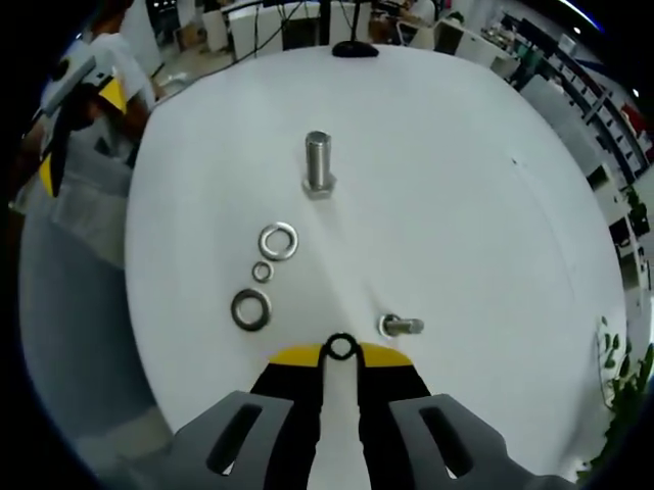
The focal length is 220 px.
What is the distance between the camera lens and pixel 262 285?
0.170 metres

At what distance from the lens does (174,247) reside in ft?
0.578

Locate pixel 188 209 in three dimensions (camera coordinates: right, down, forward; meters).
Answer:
(-0.154, -0.043, 0.190)

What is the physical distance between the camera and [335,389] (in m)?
0.146

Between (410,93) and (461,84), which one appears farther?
(461,84)

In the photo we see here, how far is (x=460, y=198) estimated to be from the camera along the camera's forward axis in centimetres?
21.0

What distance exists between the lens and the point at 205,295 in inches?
6.46

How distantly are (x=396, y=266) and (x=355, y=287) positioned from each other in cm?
4.1

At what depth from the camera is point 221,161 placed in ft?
0.694

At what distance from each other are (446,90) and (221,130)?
414 millimetres

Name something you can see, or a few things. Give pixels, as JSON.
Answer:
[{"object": "small bolt", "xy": [401, 325]}, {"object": "small washer", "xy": [329, 346]}]

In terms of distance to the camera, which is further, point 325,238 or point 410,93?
point 410,93

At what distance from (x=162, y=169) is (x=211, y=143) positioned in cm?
7.8

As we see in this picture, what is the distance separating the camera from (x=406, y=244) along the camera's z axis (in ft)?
0.616

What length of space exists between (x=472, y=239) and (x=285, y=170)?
206 millimetres

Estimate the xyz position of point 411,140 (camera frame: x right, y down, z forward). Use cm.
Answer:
(9.6, -13.7, 23.5)

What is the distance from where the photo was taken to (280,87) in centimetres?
26.8

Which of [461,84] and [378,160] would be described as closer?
[378,160]
